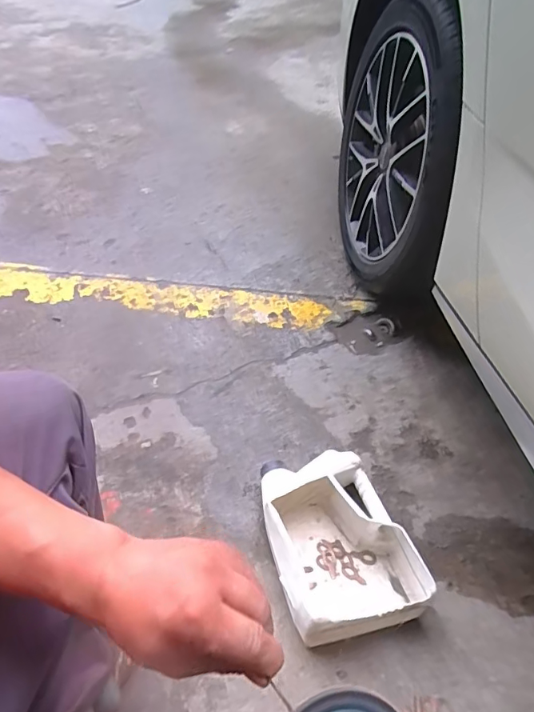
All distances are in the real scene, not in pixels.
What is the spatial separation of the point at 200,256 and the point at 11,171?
784 mm

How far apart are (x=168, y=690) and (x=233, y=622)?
18.42 inches

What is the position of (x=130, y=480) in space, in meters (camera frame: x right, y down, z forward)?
(-0.259, 0.236, 0.870)

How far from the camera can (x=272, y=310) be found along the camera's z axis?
1.20 metres

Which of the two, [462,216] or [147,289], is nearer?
[462,216]

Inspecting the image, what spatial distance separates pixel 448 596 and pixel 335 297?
751 mm

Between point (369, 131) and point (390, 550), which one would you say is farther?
point (369, 131)

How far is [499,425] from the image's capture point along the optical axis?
3.195 feet

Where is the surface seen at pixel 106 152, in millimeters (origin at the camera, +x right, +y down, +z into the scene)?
(-582, -738, 1663)

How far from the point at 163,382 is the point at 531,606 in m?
0.79

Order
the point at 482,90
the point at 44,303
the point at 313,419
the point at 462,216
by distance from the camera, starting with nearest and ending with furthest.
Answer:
the point at 482,90 < the point at 462,216 < the point at 313,419 < the point at 44,303

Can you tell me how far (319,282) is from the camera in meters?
1.28

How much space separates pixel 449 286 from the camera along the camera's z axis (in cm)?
81.0

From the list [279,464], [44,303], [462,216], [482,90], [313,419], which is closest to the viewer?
[482,90]

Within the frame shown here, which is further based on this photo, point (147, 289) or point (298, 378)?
point (147, 289)

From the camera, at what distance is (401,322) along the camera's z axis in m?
1.17

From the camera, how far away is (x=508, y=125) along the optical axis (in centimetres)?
63.4

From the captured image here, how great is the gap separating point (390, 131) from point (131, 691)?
1152 millimetres

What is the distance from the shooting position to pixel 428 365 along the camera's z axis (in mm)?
1083

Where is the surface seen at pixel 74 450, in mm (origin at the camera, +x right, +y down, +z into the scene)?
(-167, 82, 399)

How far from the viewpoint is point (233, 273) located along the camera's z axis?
4.175ft

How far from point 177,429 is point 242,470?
0.16 m

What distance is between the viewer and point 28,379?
408 millimetres
